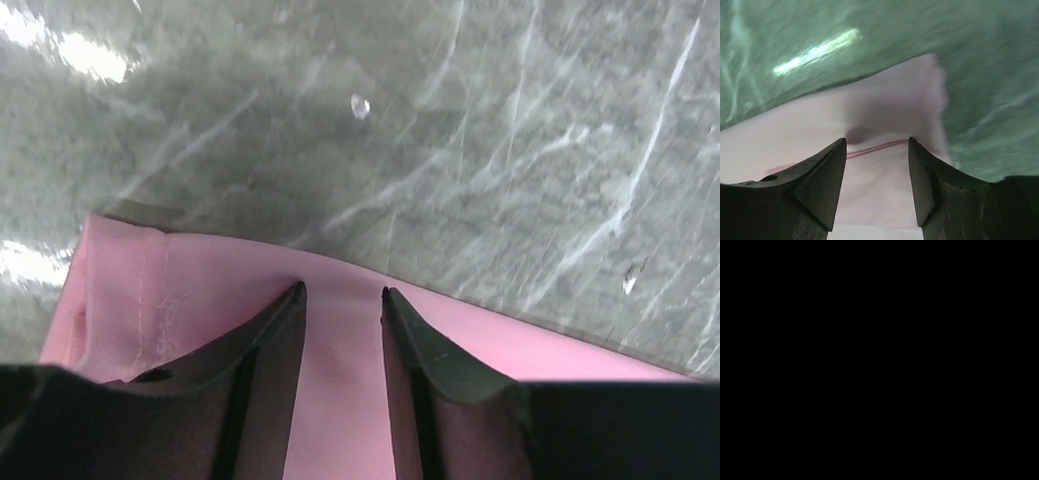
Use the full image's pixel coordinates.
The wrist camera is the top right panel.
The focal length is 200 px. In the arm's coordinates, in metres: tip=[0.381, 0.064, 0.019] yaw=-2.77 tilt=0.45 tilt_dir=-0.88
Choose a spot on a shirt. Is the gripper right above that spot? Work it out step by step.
Shirt: at (884, 105)
Where the gripper would land: (878, 138)
Offset right in the picture ≈ 0.006 m
Offset up in the picture ≈ 0.029 m
Picture right, in the arm's axes = (cos(yaw), sin(yaw)) = (cos(-2.77), sin(-2.77)) = (-0.932, -0.363)
Picture up, in the arm's axes = (-sin(yaw), cos(yaw)) = (0.363, -0.932)
Move = offset right × picture right + offset up × picture up = 0.006 × (-0.932, -0.363) + 0.029 × (0.363, -0.932) = (0.005, -0.029) m
New position = tip + move = (0.381, 0.064) + (0.005, -0.029) = (0.386, 0.035) m
Distance to move = √(0.005² + (-0.029)²) = 0.029 m
Lined up (within 0.02 m)? 0.029 ≥ 0.02, so no
